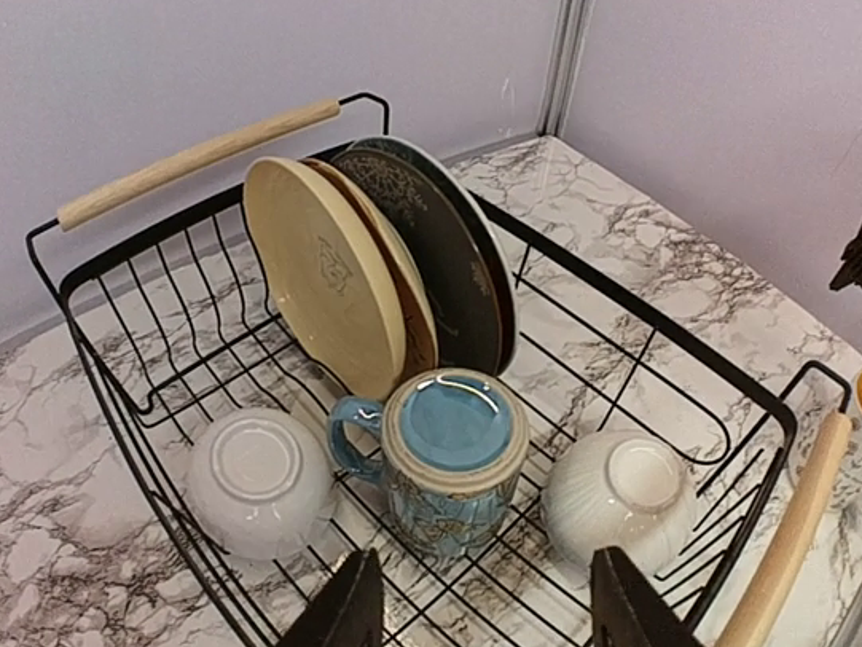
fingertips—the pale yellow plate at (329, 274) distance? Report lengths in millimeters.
Looks like 337 mm.

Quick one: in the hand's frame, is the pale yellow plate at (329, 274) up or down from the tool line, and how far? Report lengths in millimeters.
It's 62 mm down.

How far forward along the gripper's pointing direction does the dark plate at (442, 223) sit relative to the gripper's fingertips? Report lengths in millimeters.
Around 269 mm forward.

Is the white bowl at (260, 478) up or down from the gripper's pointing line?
Move down.

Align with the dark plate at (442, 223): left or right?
left

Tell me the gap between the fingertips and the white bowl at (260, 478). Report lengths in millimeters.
264 mm in a straight line.

